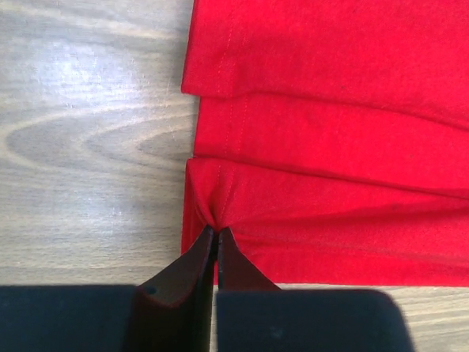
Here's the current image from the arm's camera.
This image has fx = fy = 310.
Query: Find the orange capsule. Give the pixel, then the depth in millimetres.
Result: no orange capsule in view
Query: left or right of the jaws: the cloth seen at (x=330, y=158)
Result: right
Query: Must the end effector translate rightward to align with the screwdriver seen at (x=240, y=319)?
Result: not in view
